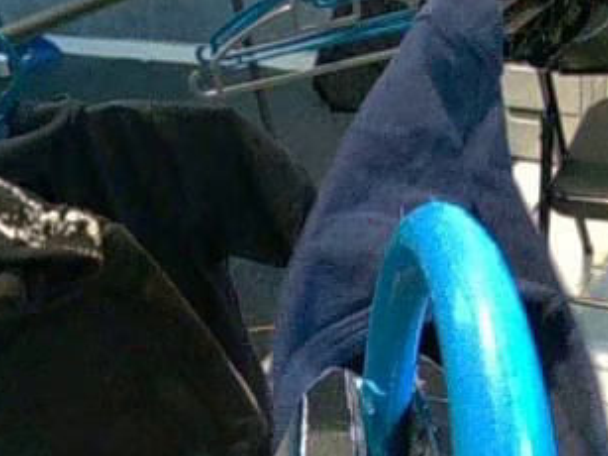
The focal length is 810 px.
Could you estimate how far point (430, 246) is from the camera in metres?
0.072

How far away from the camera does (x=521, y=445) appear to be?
6.1 centimetres

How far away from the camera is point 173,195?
0.741 metres

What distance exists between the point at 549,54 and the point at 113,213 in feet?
1.438

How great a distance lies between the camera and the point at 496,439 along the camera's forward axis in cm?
6.1

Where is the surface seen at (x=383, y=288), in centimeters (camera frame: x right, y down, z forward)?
(0.8, 0.6, 8.4)

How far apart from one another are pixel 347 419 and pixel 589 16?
340 mm

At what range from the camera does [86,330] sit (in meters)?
0.629

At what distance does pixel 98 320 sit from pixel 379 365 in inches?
22.55

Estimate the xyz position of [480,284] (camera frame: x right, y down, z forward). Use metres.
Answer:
(0.014, 0.005, 0.066)

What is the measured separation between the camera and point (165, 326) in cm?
67.2

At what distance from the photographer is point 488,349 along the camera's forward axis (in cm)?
6.3

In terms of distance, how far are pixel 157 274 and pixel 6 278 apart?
0.405 feet

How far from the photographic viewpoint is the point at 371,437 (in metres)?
0.085

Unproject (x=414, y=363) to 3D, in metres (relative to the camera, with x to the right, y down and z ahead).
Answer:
(0.012, 0.015, 0.088)

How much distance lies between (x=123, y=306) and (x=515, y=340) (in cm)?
60.3

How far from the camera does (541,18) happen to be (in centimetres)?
37.5
